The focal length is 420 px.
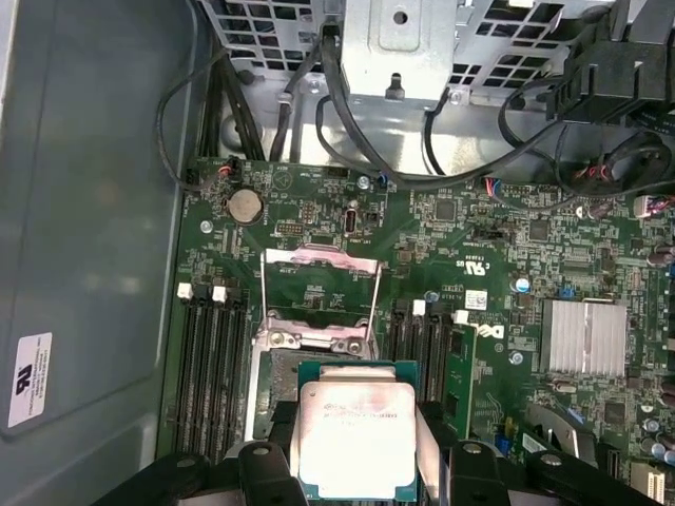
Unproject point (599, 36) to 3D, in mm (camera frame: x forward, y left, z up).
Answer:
(190, -122, 102)

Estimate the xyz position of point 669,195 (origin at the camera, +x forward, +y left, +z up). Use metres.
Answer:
(0.254, -0.205, 0.038)

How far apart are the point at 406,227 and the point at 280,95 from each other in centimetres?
12.1

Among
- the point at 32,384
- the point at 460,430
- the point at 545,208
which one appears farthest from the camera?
the point at 545,208

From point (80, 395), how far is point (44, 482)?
0.107ft

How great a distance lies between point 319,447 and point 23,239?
0.401ft

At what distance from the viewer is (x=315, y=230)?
0.258m

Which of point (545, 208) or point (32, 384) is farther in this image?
point (545, 208)

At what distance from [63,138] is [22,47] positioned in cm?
3.1

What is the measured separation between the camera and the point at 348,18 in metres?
0.182

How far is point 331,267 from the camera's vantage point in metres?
0.256

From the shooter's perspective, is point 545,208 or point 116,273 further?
point 545,208

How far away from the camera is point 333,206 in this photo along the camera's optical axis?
0.850ft

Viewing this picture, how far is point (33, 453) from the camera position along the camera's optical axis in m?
0.150

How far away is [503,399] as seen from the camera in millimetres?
249

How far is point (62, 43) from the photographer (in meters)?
0.141

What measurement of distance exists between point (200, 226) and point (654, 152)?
0.277 m

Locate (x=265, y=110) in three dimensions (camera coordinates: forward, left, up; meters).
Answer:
(0.282, 0.047, 0.100)

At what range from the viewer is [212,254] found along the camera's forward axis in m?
0.258

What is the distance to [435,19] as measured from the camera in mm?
181

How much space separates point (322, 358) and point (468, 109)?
18.8 centimetres

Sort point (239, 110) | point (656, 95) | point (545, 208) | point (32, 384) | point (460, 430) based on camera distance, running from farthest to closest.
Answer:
point (239, 110) → point (545, 208) → point (460, 430) → point (656, 95) → point (32, 384)

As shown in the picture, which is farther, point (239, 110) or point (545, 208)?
point (239, 110)
